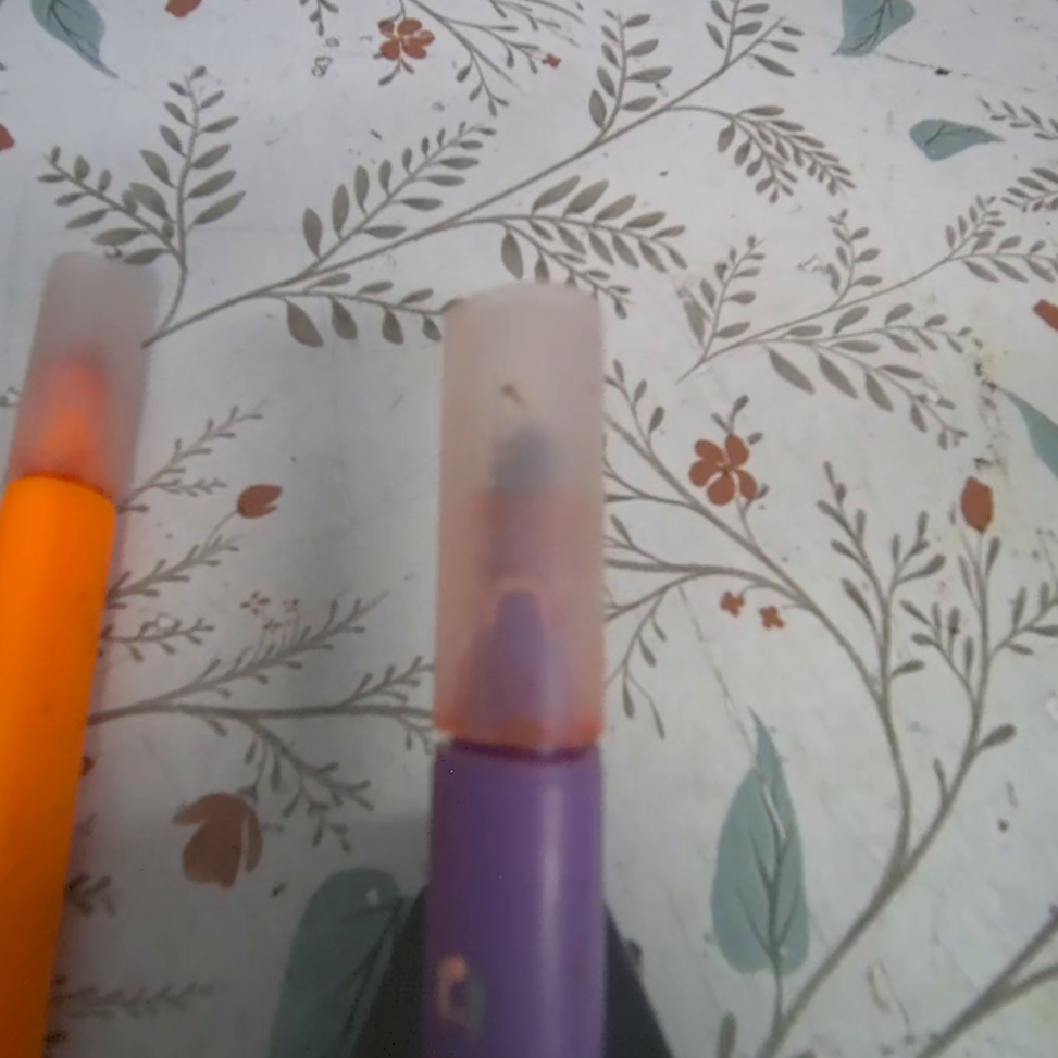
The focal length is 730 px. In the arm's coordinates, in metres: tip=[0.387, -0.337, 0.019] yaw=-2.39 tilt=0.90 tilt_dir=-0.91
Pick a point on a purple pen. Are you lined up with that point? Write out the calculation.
Purple pen: at (514, 908)
Spot straight below the gripper: (499, 931)
Error right in the picture ≈ -0.004 m
Error up in the picture ≈ 0.003 m
Picture right, in the arm's axes = (cos(yaw), sin(yaw)) = (cos(-2.39), sin(-2.39)) = (-0.731, -0.683)
Picture up, in the arm's axes = (-sin(yaw), cos(yaw)) = (0.683, -0.731)
Move = error right × picture right + error up × picture up = -0.004 × (-0.731, -0.683) + 0.003 × (0.683, -0.731) = (0.005, 0.001) m
Goal = tip + move = (0.387, -0.337) + (0.005, 0.001) = (0.392, -0.336) m
Distance to move = √(0.005² + 0.001²) = 0.005 m
Lined up (within 0.02 m)? 0.005 < 0.02, so yes
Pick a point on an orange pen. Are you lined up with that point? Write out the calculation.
Orange pen: at (0, 759)
Spot straight below the gripper: (499, 931)
Error right in the picture ≈ -0.062 m
Error up in the picture ≈ 0.018 m
Picture right, in the arm's axes = (cos(yaw), sin(yaw)) = (cos(-2.39), sin(-2.39)) = (-0.731, -0.683)
Picture up, in the arm's axes = (-sin(yaw), cos(yaw)) = (0.683, -0.731)
Move = error right × picture right + error up × picture up = -0.062 × (-0.731, -0.683) + 0.018 × (0.683, -0.731) = (0.058, 0.029) m
Goal = tip + move = (0.387, -0.337) + (0.058, 0.029) = (0.445, -0.308) m
Distance to move = √(0.058² + 0.029²) = 0.065 m
Lined up (within 0.02 m)? 0.065 ≥ 0.02, so no
